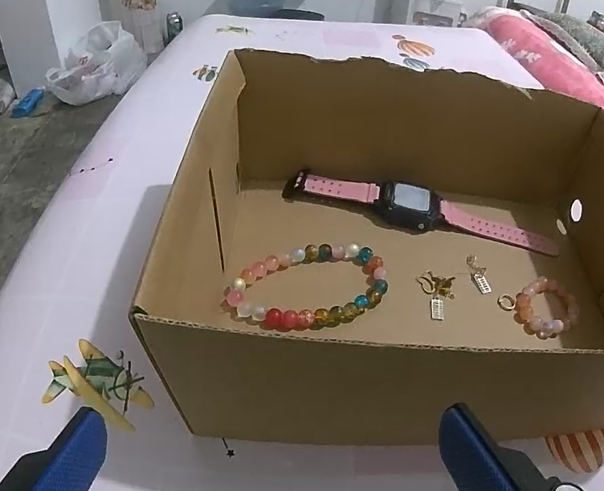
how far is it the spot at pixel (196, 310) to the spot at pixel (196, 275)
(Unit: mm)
17

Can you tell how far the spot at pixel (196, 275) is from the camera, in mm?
190

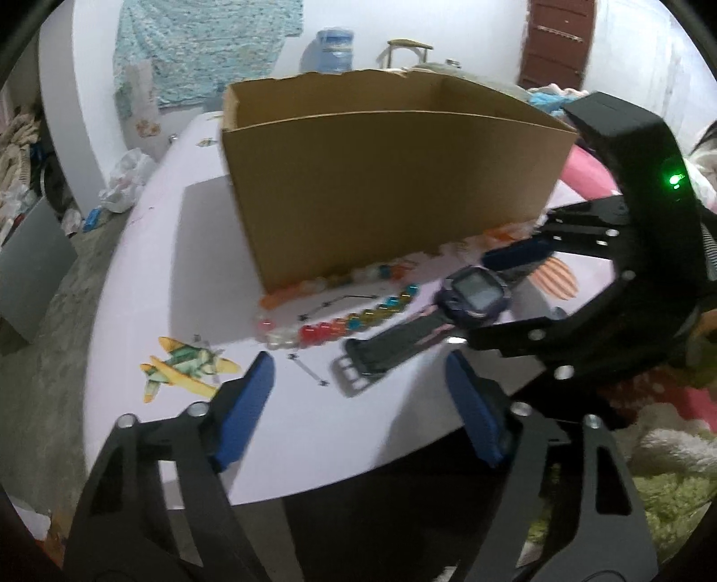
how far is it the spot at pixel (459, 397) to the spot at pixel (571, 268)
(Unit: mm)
217

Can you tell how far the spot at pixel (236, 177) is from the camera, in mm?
112

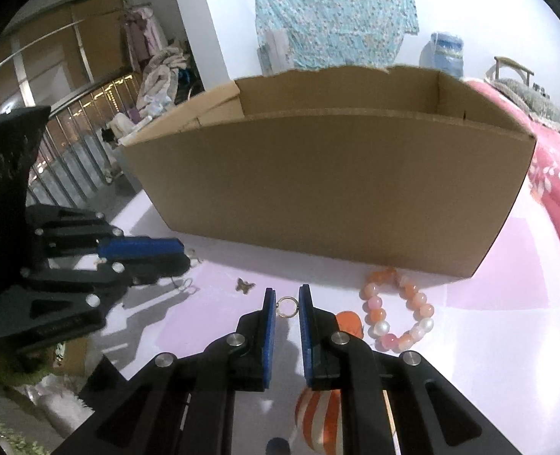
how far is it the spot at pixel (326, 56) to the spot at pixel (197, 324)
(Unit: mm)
2089

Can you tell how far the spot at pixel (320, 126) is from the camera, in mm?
100

